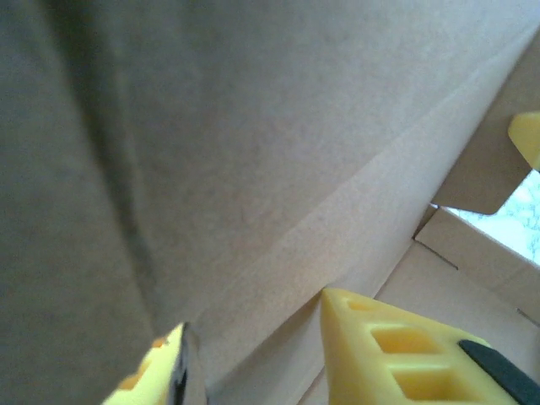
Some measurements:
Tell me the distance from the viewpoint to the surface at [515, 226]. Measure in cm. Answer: 37.9 cm
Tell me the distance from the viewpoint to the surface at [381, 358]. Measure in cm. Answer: 5.8 cm
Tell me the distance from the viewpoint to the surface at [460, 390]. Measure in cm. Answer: 5.4 cm
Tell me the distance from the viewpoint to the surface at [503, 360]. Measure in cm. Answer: 5.8 cm
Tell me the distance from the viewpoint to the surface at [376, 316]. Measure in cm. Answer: 7.3 cm
